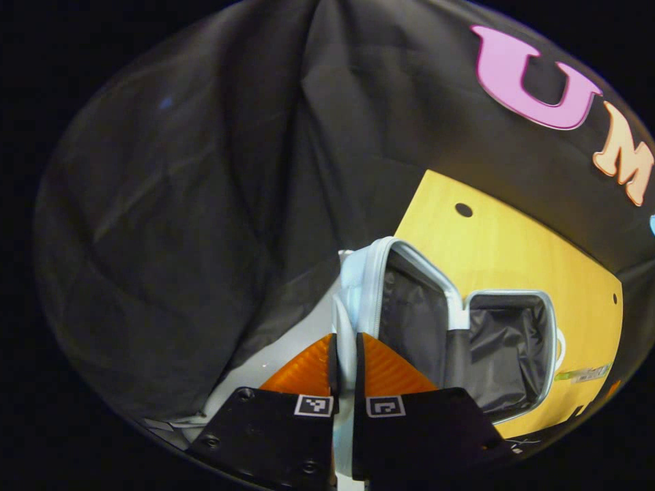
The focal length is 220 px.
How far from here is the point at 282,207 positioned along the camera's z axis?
67.8 centimetres

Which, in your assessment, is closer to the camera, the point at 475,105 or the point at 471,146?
the point at 475,105

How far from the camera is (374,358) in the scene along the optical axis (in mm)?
95

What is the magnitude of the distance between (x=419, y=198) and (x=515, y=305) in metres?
0.362

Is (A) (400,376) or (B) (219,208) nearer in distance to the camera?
(A) (400,376)

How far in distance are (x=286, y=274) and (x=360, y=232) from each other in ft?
1.317

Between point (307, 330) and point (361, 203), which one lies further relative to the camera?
point (307, 330)

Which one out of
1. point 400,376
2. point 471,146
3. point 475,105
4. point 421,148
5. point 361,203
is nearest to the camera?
point 400,376

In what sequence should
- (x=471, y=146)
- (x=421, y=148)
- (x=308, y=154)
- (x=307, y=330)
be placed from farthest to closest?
1. (x=307, y=330)
2. (x=308, y=154)
3. (x=421, y=148)
4. (x=471, y=146)

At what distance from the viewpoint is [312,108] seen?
49.8 cm

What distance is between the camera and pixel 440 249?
406mm

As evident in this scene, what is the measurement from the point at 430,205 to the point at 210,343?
2.917 feet

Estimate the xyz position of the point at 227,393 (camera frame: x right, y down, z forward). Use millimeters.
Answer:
(-615, 954, 883)

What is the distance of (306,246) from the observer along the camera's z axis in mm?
890

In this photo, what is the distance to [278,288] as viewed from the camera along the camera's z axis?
2.982 feet

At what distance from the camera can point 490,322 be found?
271 mm

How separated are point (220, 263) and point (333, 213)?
52.4 centimetres

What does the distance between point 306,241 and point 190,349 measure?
2.168 feet

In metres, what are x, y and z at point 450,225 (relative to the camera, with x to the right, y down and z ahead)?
(0.281, -0.054, 0.443)

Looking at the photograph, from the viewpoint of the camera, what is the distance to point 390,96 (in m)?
0.407

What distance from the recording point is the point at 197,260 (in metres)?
0.461

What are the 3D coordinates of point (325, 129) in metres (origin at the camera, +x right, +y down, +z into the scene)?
(-0.015, -0.385, 0.560)

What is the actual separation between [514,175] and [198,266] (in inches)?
33.77
